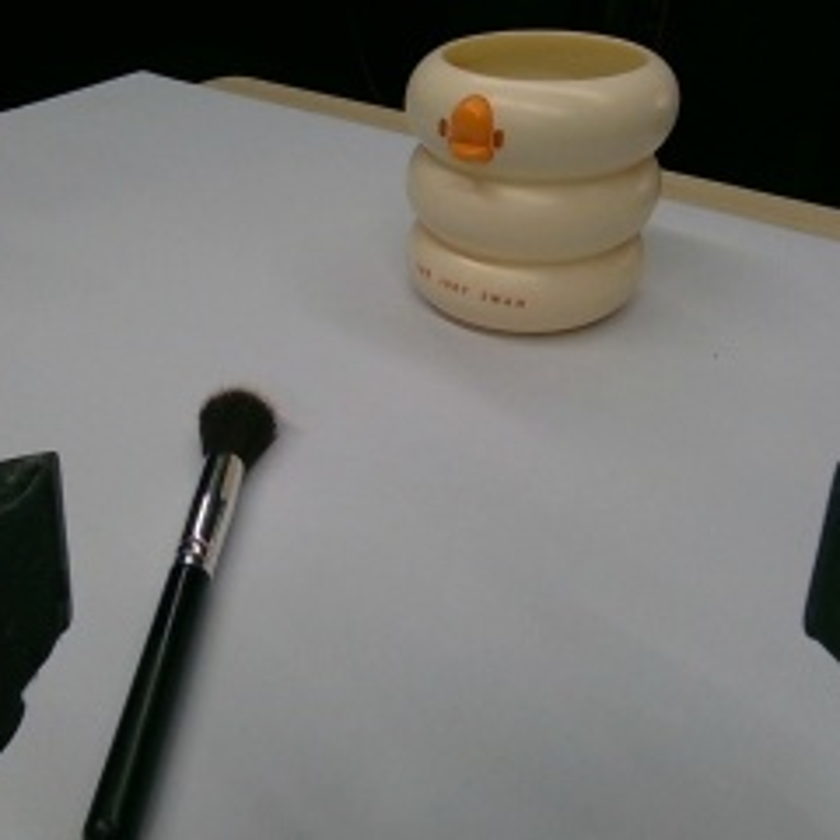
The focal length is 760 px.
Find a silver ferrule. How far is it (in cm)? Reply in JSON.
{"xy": [215, 505], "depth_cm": 23.1}
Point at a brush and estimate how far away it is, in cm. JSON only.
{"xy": [239, 428], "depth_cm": 25.5}
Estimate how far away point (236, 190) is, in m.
0.452
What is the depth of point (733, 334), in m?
0.306
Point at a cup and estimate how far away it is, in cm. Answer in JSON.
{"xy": [544, 106], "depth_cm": 25.9}
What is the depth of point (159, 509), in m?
0.245
